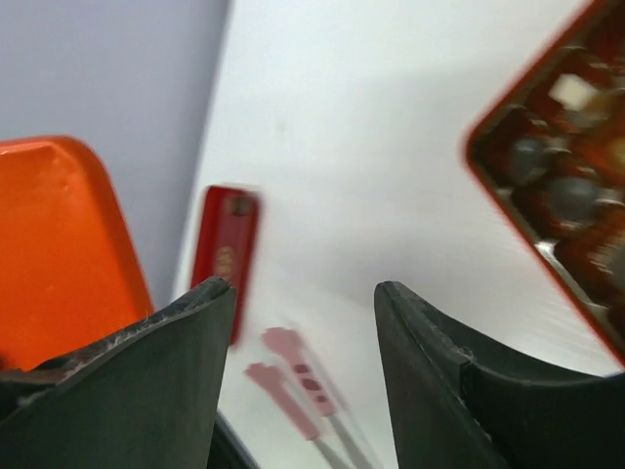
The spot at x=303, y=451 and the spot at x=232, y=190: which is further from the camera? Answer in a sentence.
The spot at x=232, y=190 is the more distant one.
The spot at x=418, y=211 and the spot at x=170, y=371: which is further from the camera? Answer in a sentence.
The spot at x=418, y=211 is the more distant one.
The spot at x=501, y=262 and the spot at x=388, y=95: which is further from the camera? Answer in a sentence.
The spot at x=388, y=95 is the more distant one.
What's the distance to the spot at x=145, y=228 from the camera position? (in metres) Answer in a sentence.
It's about 0.828 metres away.
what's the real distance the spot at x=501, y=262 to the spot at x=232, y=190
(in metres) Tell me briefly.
approx 0.438 metres
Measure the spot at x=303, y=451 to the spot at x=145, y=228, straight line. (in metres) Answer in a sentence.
I get 0.547 metres.
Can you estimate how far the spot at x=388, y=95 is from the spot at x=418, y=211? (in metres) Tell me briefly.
About 0.131 metres apart.
